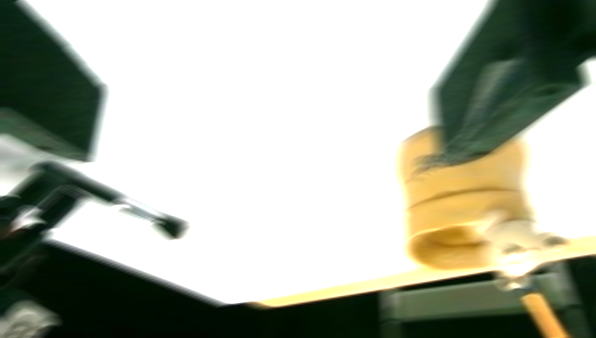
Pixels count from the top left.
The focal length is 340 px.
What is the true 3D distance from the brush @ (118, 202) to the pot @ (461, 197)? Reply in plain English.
Somewhere around 0.319 meters.
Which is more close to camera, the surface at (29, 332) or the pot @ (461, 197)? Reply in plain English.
I'd say the pot @ (461, 197).
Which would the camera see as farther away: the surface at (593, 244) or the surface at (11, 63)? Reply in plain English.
The surface at (593, 244), it's more distant.
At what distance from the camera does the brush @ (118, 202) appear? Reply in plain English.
Somewhere near 0.351 meters.
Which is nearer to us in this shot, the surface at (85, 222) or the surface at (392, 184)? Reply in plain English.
the surface at (392, 184)
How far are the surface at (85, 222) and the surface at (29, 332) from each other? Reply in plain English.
0.161 meters
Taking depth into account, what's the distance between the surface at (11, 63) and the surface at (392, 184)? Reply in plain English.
Best guess: 0.264 meters.
